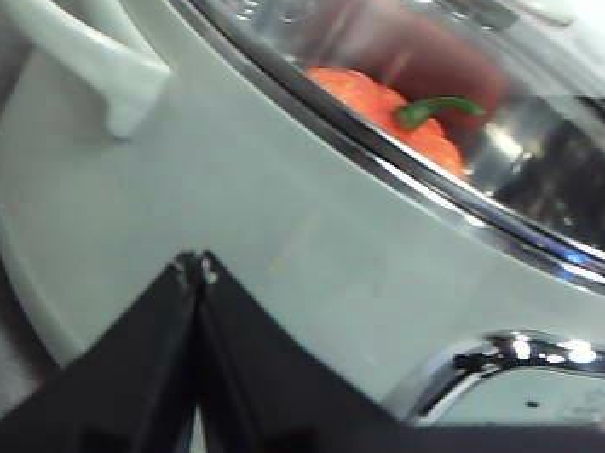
forward distance from fingertips along the tool axis to the steamer located at (198, 208) = 6 centimeters.
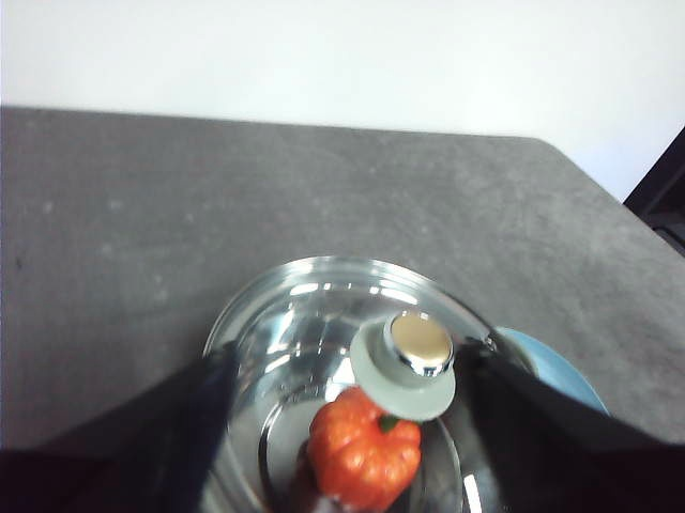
forward distance from fingertips along the tool axis to the lid located at (289, 322) = 22 centimeters.
